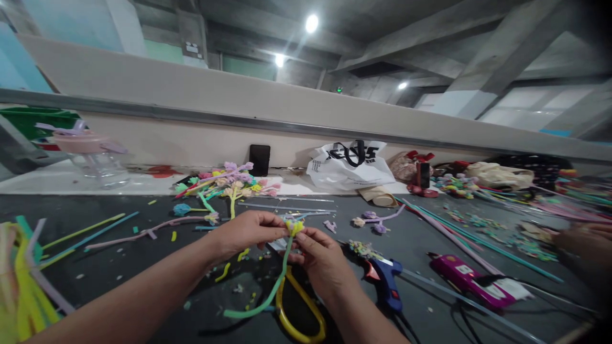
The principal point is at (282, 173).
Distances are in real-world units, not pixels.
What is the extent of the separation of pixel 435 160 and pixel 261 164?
3.699 feet

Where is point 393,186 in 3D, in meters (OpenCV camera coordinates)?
(0.529, 0.083, 0.708)

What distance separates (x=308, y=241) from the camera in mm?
230

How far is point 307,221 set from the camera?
1.349ft

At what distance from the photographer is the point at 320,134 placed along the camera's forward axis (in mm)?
560

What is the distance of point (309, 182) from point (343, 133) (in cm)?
28.8

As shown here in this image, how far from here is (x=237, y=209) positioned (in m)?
0.422

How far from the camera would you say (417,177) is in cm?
72.3

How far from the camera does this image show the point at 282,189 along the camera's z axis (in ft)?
1.774

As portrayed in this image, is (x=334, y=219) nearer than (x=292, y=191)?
Yes

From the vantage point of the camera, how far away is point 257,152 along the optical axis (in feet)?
1.903

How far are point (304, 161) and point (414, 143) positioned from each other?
0.543 meters

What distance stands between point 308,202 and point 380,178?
0.315 m

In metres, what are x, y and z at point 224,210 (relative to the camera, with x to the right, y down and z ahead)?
(-0.161, 0.137, 0.409)

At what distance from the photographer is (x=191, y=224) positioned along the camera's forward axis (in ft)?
1.134

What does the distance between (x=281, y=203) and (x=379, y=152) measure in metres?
0.458

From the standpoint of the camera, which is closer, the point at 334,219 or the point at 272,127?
the point at 334,219

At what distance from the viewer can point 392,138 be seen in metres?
0.651

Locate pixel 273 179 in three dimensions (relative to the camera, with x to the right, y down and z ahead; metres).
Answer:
(-0.039, 0.037, 0.595)

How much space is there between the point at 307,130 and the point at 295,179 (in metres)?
0.258
